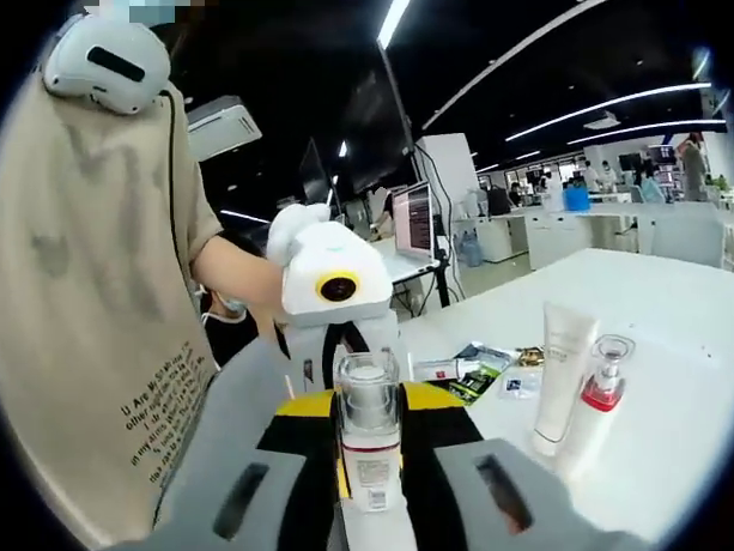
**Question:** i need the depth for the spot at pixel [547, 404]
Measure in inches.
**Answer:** about 7.0 in

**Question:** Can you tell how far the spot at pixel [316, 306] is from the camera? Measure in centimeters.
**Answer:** about 16.3 cm

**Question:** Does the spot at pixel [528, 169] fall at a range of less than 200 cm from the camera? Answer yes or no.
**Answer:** no

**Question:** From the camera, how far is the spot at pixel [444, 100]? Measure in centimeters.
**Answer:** about 297.1 cm

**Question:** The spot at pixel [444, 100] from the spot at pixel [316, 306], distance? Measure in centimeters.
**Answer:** about 403.7 cm

